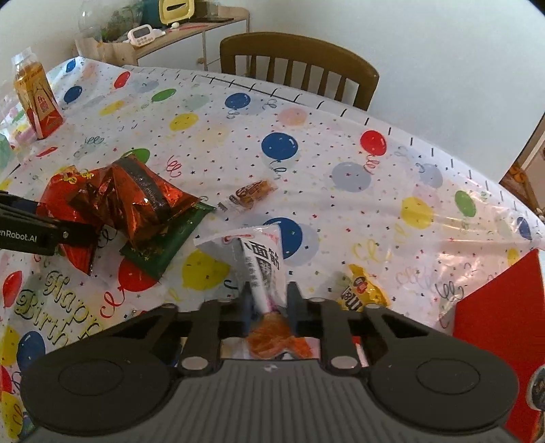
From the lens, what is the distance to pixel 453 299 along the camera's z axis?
0.189m

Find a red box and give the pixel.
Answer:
(503, 323)

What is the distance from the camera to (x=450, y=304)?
185 mm

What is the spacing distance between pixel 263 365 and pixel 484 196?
39.1 cm

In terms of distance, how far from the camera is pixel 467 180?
0.937 feet

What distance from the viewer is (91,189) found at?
16.5 cm

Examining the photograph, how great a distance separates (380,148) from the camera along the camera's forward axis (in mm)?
301

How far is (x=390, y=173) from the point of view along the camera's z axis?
27.5cm

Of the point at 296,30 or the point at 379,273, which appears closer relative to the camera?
the point at 379,273

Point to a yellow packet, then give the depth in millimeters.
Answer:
(360, 290), 160 millimeters

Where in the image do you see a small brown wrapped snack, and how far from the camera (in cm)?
(252,194), 23.1 cm

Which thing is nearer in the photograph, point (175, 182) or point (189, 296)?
point (189, 296)

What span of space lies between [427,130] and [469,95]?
249 millimetres

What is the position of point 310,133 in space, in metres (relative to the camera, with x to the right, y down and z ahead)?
(0.051, -0.119, 0.305)

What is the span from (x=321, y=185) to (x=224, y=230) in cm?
10.9

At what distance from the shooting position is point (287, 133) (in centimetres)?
30.2

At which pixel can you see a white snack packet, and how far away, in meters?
(262, 258), 0.140 meters

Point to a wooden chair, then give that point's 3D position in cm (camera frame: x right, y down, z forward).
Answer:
(302,50), at (8.4, -45.9, 54.1)

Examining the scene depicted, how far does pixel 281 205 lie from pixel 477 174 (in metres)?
0.333

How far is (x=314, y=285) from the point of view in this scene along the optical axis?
195 millimetres

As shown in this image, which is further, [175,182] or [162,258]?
[175,182]

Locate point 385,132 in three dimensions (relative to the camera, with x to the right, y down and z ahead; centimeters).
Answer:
(16.7, -13.8, 32.5)

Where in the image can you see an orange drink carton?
(37,102)
